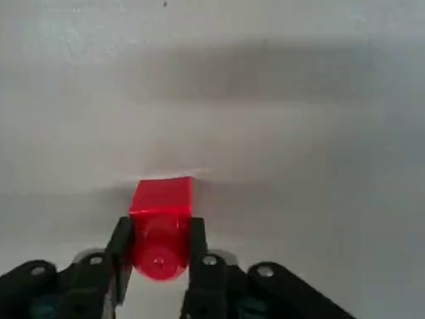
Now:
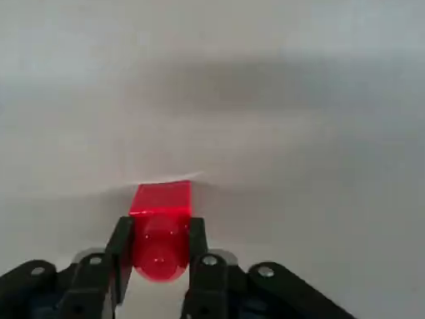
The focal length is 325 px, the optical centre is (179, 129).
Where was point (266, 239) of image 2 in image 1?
out of view
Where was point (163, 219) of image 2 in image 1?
moved
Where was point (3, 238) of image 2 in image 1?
[209, 138]
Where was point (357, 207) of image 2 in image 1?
out of view
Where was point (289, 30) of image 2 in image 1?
out of view
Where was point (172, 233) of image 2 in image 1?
moved
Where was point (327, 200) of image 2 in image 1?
out of view
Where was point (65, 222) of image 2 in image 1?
[281, 121]
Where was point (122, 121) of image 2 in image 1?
out of view
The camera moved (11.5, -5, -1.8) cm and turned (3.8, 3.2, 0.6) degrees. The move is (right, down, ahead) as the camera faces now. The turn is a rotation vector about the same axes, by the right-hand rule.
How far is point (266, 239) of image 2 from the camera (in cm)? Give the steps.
Match in image 1: out of view, so can't triangulate
Depth ~ 20.0 cm
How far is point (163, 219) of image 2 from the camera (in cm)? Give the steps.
Match in image 1: it moved, so can't triangulate
Depth ~ 15.4 cm
